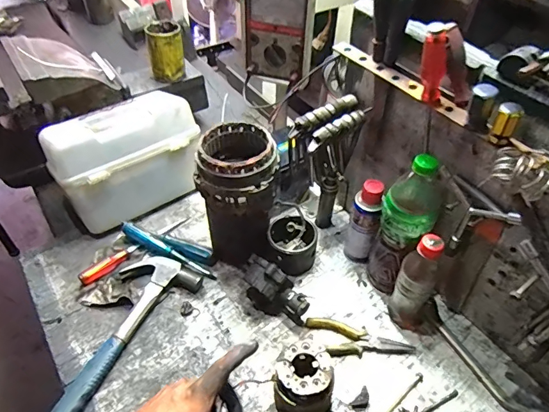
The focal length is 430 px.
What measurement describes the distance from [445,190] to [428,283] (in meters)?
0.14

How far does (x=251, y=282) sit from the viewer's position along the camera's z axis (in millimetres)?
681

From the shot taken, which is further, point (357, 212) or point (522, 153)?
point (357, 212)

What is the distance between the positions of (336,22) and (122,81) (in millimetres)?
680

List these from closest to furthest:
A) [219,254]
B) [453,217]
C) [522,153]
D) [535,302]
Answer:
[522,153] < [535,302] < [453,217] < [219,254]

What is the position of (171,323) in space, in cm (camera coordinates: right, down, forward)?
(-16.9, 19.4, 70.2)

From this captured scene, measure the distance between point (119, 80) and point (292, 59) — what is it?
15.82 inches

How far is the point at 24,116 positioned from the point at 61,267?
348 millimetres

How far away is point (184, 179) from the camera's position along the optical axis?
87.6cm

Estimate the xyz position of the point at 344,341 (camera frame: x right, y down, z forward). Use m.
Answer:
(0.111, 0.215, 0.675)

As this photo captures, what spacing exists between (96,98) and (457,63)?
0.71 metres

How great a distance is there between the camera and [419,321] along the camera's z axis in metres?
0.70

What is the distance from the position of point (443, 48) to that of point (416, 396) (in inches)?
18.78

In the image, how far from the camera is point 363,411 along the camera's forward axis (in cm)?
60.6

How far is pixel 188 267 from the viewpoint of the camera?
77.1cm

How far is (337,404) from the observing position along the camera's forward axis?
2.018 ft

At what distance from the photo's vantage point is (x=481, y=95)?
1.503 ft

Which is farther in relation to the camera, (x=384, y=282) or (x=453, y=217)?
(x=384, y=282)

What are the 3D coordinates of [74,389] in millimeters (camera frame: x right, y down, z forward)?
(-282, 259, 600)

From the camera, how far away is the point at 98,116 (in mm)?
816

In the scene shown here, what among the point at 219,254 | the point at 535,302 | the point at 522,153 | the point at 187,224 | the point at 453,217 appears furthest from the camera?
the point at 187,224

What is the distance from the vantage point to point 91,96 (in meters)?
0.88
